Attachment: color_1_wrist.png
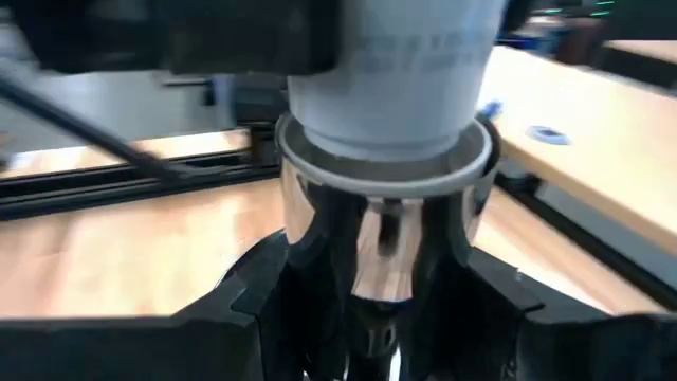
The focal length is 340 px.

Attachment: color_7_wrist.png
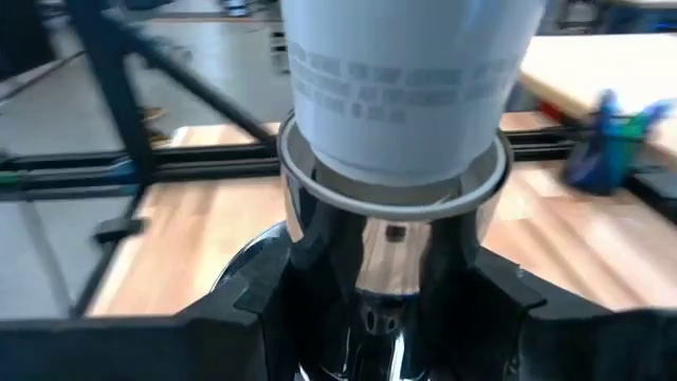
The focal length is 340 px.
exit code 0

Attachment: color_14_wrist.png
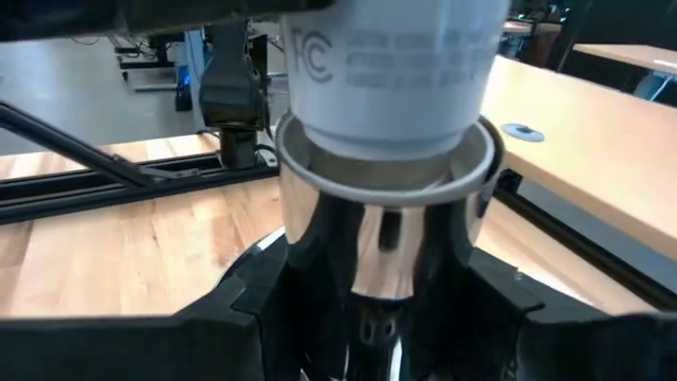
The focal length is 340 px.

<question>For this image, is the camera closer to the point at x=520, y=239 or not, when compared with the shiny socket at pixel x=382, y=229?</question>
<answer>no</answer>
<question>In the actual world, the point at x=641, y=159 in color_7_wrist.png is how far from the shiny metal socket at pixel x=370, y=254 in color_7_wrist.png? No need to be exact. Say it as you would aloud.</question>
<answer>six hundred thirty-seven millimetres</answer>
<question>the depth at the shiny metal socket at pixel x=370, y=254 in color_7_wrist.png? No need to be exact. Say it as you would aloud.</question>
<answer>sixty-three millimetres</answer>
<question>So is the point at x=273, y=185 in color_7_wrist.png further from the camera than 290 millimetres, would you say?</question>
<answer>yes</answer>
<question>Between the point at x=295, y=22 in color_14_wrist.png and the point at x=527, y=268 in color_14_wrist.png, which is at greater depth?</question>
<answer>the point at x=527, y=268 in color_14_wrist.png</answer>
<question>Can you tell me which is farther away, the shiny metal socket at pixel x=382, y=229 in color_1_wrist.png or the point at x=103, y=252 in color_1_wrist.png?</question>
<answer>the point at x=103, y=252 in color_1_wrist.png</answer>
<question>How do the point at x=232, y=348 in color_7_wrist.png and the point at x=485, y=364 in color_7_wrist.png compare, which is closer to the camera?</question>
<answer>the point at x=232, y=348 in color_7_wrist.png</answer>
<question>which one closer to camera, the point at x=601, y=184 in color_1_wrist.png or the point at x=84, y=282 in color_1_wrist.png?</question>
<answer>the point at x=84, y=282 in color_1_wrist.png</answer>
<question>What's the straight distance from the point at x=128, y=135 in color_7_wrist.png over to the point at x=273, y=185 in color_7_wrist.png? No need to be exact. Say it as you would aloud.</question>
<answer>two hundred six millimetres</answer>
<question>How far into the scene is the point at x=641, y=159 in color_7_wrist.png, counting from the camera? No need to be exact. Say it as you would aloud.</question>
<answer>five hundred twelve millimetres</answer>
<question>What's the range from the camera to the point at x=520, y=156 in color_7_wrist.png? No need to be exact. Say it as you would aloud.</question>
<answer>five hundred seventy-nine millimetres</answer>
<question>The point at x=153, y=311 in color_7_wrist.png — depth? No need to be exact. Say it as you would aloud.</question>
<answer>three hundred forty-two millimetres</answer>
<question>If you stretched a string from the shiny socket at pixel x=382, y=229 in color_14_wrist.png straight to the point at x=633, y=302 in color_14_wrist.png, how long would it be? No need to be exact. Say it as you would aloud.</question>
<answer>five hundred thirteen millimetres</answer>
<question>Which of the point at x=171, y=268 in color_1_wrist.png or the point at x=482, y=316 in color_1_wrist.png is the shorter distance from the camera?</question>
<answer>the point at x=482, y=316 in color_1_wrist.png</answer>
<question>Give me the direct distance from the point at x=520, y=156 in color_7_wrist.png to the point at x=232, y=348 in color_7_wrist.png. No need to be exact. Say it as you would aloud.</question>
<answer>six hundred twenty-five millimetres</answer>
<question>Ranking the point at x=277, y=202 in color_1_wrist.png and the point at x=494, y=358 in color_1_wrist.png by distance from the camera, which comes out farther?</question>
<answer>the point at x=277, y=202 in color_1_wrist.png</answer>
